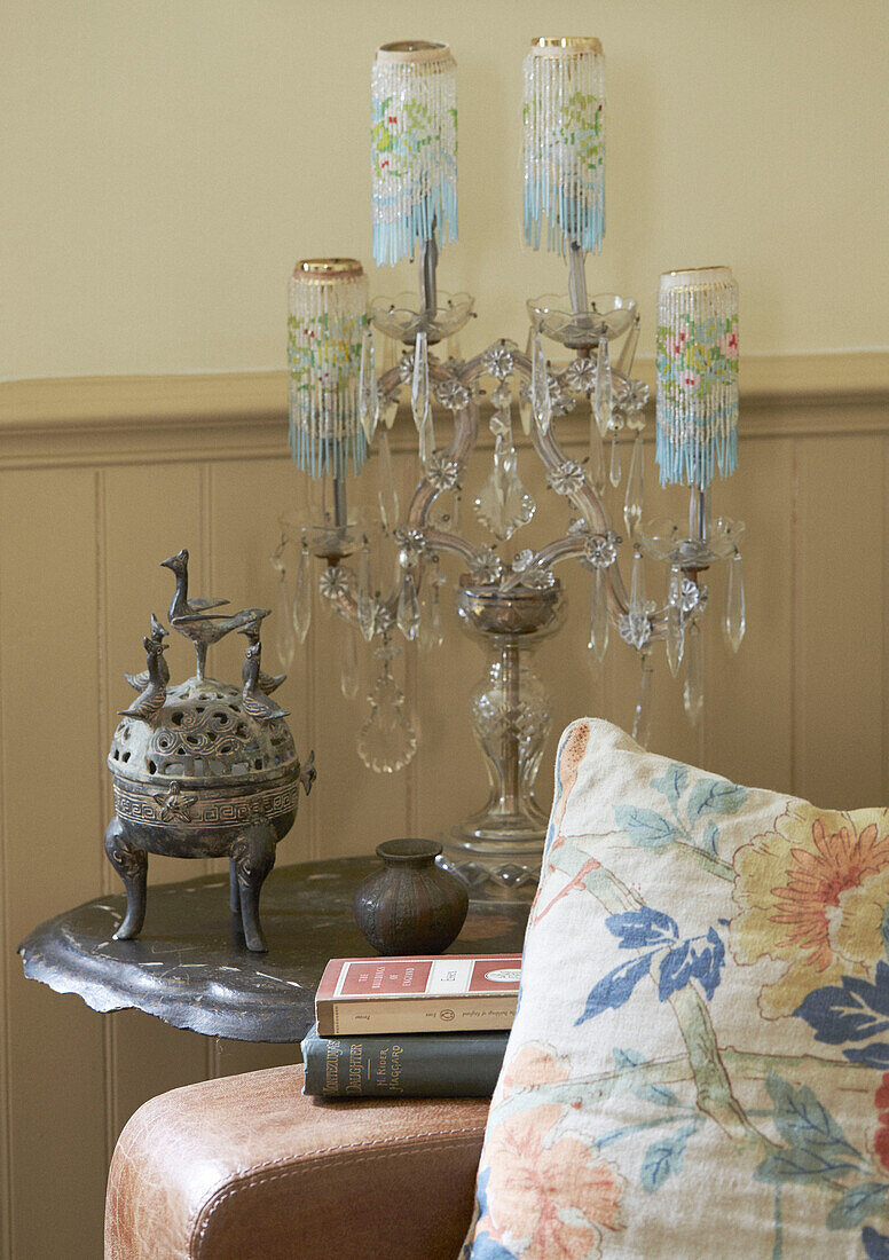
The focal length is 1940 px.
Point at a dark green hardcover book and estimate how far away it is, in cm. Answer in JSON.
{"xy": [402, 1065], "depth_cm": 125.6}
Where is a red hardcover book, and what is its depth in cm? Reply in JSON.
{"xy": [418, 994], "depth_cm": 128.1}
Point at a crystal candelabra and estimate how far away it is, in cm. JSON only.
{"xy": [543, 399], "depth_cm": 154.2}
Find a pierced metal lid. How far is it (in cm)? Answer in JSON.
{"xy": [202, 741], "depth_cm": 143.6}
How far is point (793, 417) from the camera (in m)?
1.80
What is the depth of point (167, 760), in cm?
143.3
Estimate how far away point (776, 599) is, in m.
1.83
